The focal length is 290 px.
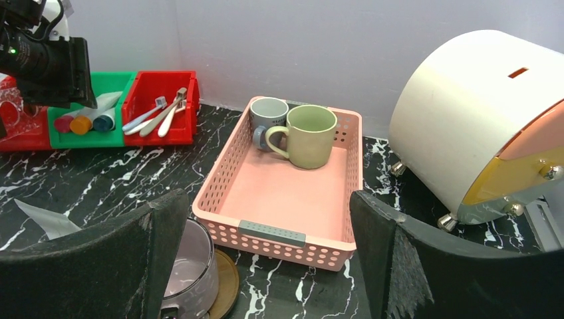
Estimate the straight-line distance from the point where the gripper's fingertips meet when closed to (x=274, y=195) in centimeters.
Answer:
33.6

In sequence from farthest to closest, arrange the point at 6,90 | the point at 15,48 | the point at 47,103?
the point at 6,90
the point at 47,103
the point at 15,48

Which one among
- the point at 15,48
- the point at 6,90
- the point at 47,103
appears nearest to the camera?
the point at 15,48

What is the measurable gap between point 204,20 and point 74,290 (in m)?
0.599

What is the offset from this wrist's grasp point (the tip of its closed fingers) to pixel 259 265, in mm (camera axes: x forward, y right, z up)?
(245, -23, -124)

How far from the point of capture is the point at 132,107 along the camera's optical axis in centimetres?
54.1

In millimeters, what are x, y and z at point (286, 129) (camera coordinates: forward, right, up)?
(493, 8, 57)

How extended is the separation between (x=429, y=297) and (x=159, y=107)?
644 millimetres

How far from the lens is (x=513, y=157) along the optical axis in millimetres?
324

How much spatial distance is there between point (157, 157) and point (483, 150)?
509 millimetres

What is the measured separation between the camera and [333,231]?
43.7 centimetres

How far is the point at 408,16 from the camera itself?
18.88 inches

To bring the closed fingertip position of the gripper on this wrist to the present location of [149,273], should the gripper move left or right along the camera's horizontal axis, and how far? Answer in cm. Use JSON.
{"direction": "left", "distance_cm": 4.1}

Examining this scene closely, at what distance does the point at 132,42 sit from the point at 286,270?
1.926 ft

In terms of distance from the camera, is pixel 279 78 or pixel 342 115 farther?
pixel 279 78

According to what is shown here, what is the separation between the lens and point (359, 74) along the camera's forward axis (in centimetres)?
56.3

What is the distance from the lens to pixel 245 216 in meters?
0.446

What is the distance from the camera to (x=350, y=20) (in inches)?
19.94

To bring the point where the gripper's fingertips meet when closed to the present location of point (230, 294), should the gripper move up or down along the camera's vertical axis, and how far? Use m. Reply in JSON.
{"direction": "down", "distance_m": 0.138}

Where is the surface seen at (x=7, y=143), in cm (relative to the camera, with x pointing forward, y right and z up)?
(48.5, -46.8, 3.3)

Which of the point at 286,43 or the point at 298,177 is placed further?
the point at 286,43

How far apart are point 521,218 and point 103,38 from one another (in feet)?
2.975

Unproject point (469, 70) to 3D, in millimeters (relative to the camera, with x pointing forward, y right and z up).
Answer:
(361, 236, 116)

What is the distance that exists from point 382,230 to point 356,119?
0.450m

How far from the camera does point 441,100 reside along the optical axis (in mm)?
377

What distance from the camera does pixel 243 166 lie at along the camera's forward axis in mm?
527
